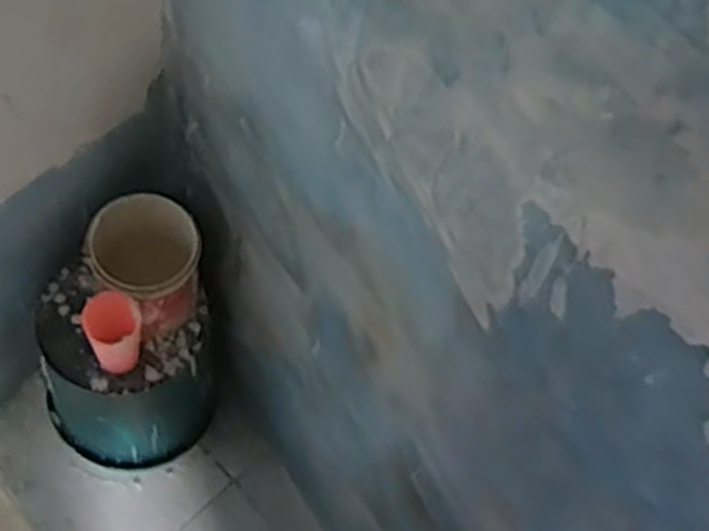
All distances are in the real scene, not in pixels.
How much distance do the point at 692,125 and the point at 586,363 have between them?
0.235 metres

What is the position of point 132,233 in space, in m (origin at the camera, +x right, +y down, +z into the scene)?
(-0.309, -0.044, 1.241)

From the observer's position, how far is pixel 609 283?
25.74 inches

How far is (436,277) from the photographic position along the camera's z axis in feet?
2.828

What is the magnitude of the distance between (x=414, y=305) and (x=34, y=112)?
0.569 metres

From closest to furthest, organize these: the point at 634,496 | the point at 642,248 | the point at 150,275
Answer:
the point at 642,248 < the point at 634,496 < the point at 150,275

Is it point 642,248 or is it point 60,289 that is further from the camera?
point 60,289

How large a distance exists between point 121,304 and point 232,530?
58.5 centimetres

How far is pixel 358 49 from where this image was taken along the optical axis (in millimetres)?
800

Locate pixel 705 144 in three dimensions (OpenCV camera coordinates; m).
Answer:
(0.185, -0.064, 0.534)

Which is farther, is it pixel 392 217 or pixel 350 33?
pixel 392 217

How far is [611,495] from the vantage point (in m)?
0.765

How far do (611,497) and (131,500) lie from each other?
105.3 cm

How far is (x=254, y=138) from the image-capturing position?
3.647ft

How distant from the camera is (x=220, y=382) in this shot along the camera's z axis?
1656 mm

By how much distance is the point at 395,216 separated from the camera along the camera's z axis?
0.873 m

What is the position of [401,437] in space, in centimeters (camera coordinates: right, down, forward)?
(5.4, 21.1, 112.5)

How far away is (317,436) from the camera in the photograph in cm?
145.3

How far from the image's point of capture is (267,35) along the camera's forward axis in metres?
0.940

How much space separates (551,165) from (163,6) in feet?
2.335

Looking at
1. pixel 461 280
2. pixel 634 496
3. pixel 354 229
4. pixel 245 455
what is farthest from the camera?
pixel 245 455

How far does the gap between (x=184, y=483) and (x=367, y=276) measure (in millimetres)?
802

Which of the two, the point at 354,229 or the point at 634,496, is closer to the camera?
the point at 634,496
